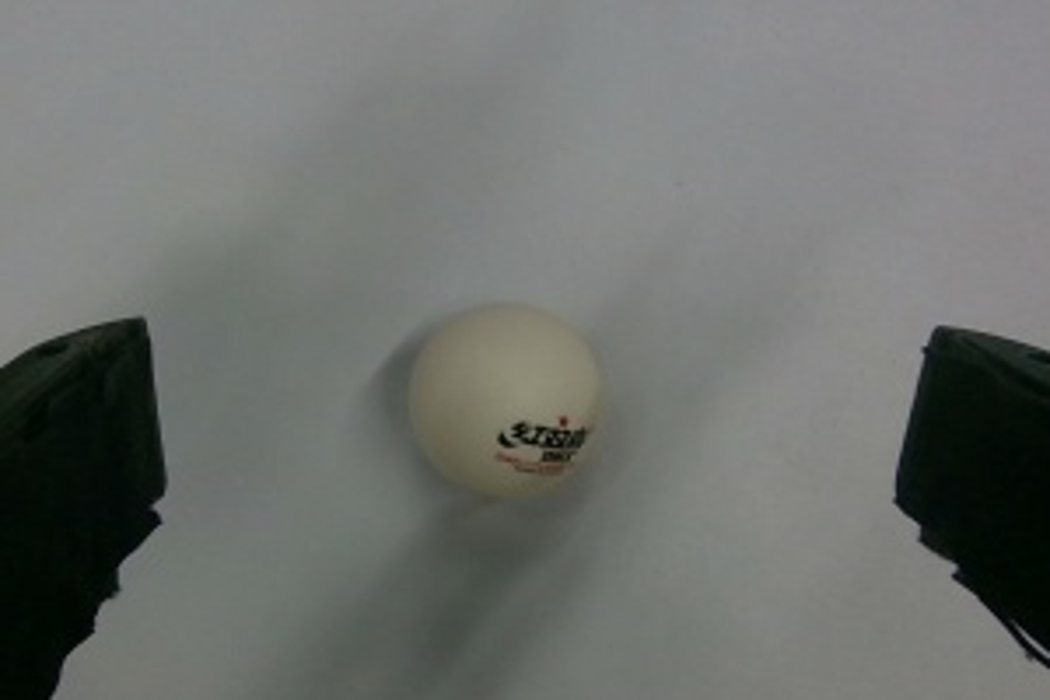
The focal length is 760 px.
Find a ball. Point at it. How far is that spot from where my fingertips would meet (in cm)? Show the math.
Where the fingertips would meet: at (523, 372), depth ≈ 11.4 cm
Ball: at (505, 400), depth ≈ 14.1 cm
Ahead = object depth - fingertip depth = 14.1 - 11.4 = 2.7 cm
Right of the fingertips ≈ -0.1 cm
Down from the fingertips ≈ 0.7 cm
Distance = √(ahead² + right² + down²) = √(2.7² + (-0.1)² + 0.7²) = 2.8 cm
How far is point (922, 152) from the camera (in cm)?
18.9
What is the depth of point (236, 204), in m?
0.194
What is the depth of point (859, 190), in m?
0.187
